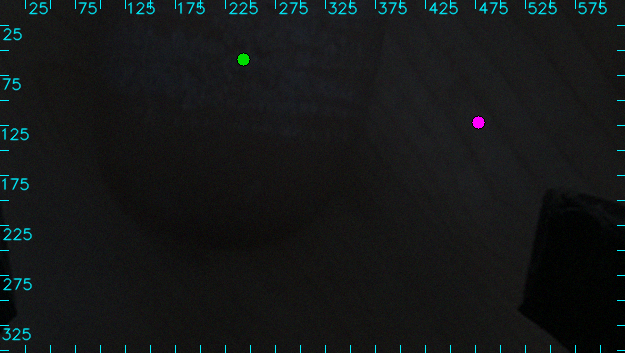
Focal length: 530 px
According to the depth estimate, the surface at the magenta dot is 13.6 cm from the camera.
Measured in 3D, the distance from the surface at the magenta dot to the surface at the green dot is 6.8 cm.
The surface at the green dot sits 9.4 cm from the camera.
